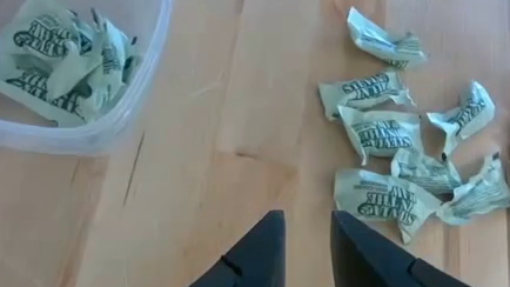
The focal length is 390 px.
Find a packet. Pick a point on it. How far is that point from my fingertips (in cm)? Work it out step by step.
Where the fingertips would meet: pixel (317, 233), depth: about 10.9 cm
Packet: pixel (377, 197), depth: about 19.0 cm
Forward = object depth - fingertip depth = 19.0 - 10.9 = 8.1 cm
Right of the fingertips: about 3.8 cm
Down from the fingertips: about -0.4 cm
Total distance = sqrt(forward^2 + right^2 + down^2) = sqrt(8.1^2 + 3.8^2 + (-0.4)^2) = 9.0 cm
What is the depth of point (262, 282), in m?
0.07
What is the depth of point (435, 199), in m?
0.20
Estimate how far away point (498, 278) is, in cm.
21.3
